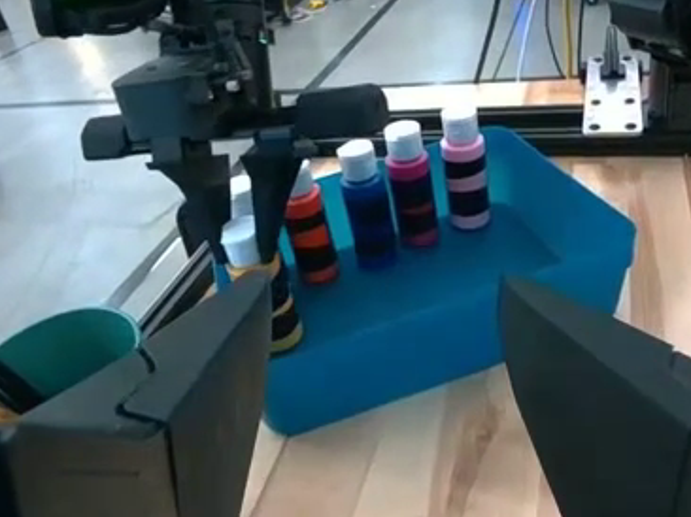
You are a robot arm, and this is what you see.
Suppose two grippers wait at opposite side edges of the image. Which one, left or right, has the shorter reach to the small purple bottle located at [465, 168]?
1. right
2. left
1.
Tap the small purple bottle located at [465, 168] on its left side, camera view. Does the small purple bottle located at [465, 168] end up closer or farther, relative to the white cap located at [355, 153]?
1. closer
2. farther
2.
